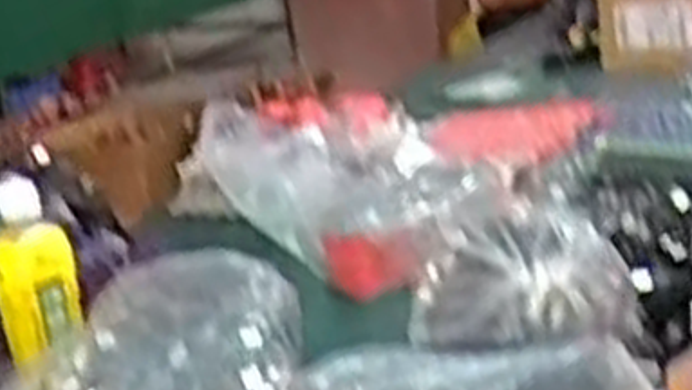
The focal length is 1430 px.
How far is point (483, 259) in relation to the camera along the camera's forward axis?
1.066 m

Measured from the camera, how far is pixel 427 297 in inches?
43.21

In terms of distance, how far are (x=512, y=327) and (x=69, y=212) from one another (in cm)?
53.2

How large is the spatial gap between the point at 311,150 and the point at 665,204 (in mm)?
440

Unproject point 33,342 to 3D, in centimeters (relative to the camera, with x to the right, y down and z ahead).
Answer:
(-25.4, 12.0, 119.8)

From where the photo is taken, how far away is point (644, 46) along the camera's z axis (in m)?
2.324

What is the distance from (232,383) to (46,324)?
189 mm

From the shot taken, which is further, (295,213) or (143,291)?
(295,213)

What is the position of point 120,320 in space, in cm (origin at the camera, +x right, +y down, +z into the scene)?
(-17.8, 10.0, 115.9)

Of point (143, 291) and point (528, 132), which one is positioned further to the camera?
point (528, 132)

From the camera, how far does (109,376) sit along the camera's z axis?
3.656 feet

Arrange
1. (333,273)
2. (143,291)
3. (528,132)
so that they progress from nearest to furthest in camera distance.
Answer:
(143,291) < (333,273) < (528,132)

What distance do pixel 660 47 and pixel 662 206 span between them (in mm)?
968

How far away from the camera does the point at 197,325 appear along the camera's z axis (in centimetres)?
112.6

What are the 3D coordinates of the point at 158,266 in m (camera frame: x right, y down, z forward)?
(-0.157, 0.060, 1.227)

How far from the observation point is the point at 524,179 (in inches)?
62.66

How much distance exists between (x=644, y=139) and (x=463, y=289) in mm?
449

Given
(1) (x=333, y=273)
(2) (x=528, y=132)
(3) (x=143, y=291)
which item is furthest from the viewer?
(2) (x=528, y=132)

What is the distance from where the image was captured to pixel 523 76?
7.648 ft

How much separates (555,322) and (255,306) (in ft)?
0.866

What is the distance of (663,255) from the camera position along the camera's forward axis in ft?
4.028

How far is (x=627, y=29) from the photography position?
232.4 cm
